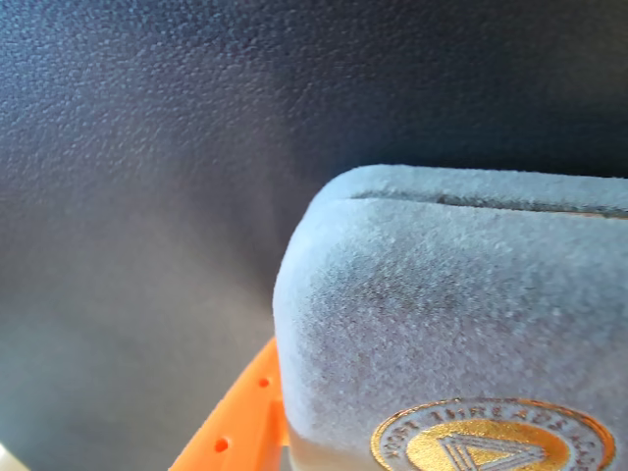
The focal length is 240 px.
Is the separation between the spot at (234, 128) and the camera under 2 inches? no
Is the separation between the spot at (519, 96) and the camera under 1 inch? no
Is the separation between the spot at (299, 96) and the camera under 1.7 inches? no
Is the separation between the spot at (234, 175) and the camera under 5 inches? yes
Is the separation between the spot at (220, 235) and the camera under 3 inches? no
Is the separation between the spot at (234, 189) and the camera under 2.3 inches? no
